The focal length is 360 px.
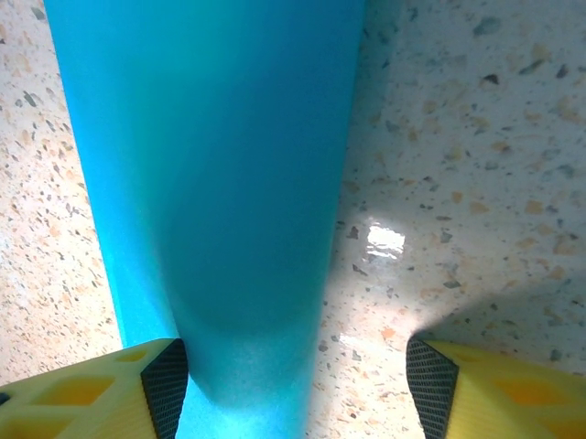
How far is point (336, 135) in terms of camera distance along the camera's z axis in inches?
2.68

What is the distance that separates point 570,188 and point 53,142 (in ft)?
0.445

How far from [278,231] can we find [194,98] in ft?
0.101

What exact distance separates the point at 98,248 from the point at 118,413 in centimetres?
8.1

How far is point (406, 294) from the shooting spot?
0.279 ft

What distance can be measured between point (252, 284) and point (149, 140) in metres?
0.038

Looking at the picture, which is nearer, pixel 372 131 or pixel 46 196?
pixel 372 131

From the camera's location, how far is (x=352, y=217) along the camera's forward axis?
8.2cm

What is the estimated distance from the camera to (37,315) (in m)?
0.172

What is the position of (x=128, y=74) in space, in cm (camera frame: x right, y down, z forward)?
(-3.2, -2.8, 6.8)

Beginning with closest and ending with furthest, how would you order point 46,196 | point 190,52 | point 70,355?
1. point 190,52
2. point 46,196
3. point 70,355

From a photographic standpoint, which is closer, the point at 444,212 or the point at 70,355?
the point at 444,212

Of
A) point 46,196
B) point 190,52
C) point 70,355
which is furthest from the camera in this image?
point 70,355

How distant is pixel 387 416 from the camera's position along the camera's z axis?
10.6cm

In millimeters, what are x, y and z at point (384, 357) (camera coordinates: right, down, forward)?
(24, 36, 96)

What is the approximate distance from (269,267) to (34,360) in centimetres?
19.6

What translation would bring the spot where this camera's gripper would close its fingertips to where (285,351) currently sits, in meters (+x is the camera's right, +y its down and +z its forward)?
(-0.004, 0.000, 0.004)

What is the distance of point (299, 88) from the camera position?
0.062 metres

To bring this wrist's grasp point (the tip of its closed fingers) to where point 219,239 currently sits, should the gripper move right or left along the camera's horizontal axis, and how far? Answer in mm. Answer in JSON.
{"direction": "left", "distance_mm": 18}

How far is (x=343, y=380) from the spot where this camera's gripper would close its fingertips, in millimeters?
23

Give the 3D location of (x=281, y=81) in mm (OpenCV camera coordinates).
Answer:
(-2, -24, 61)

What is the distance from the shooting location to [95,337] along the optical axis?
0.158m

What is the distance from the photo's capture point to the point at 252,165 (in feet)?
0.224

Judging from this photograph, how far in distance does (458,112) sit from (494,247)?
28mm

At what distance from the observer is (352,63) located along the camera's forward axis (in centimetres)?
6.3

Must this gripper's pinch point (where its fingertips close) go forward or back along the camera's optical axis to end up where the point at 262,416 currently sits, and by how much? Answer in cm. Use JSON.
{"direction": "forward", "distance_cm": 1.9}
